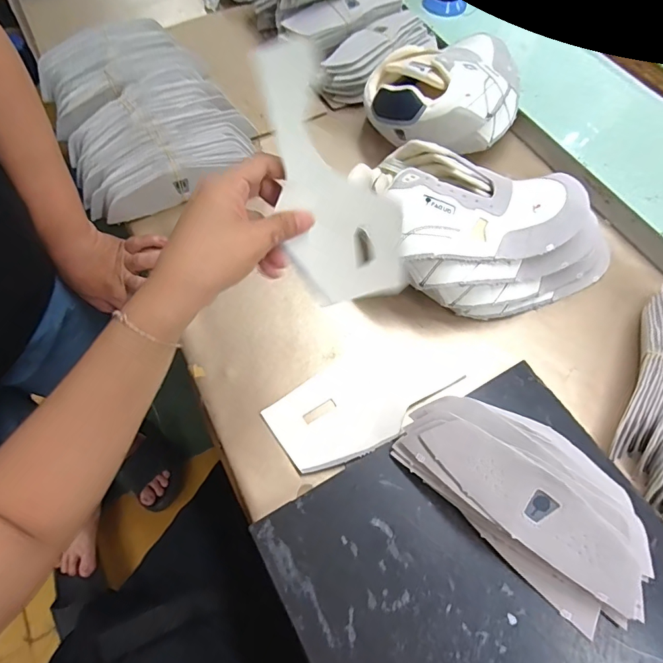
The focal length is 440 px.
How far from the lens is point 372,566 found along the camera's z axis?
356mm

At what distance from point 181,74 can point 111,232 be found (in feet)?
0.772

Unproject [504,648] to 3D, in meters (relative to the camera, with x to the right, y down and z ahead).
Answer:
(0.129, 0.237, 0.331)

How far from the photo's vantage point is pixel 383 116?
0.553 meters

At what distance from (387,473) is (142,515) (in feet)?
2.801

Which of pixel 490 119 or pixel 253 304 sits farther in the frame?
pixel 490 119

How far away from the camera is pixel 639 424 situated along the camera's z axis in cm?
40.4

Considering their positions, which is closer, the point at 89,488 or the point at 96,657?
the point at 89,488

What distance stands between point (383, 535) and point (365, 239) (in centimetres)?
24.5

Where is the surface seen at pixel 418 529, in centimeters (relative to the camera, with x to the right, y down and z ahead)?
(7.2, 16.5, 36.8)

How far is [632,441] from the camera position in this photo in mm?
407

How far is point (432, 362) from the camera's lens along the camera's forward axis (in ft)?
1.511

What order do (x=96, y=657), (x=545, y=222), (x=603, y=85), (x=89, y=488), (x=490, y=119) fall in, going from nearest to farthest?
(x=89, y=488) < (x=96, y=657) < (x=545, y=222) < (x=490, y=119) < (x=603, y=85)

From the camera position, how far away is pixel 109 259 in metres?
0.514

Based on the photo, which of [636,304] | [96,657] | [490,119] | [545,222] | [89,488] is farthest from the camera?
[490,119]

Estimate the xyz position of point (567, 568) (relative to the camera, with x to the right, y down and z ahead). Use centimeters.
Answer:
(17.3, 17.4, 32.3)

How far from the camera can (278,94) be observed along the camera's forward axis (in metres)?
0.268

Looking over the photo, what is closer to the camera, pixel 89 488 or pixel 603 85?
pixel 89 488

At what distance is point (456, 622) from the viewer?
0.338 meters

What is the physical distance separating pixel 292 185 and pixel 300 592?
0.312 meters

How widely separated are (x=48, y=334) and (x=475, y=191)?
495 mm

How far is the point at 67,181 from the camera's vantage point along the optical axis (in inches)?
18.85

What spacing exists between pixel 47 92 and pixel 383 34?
0.477m
